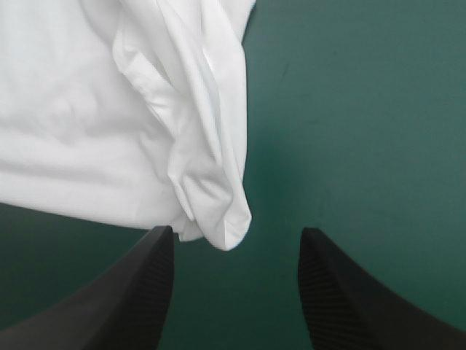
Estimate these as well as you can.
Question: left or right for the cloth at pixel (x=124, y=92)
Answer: From what I can see, left.

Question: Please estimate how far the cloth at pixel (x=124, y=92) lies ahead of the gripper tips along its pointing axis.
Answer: 0.170 metres forward.

